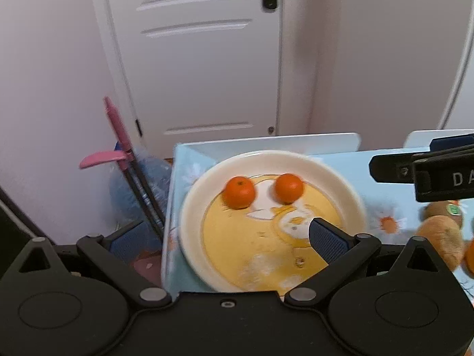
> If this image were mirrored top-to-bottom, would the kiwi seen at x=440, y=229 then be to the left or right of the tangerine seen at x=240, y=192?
right
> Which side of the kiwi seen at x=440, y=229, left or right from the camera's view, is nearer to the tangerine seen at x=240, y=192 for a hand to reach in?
left
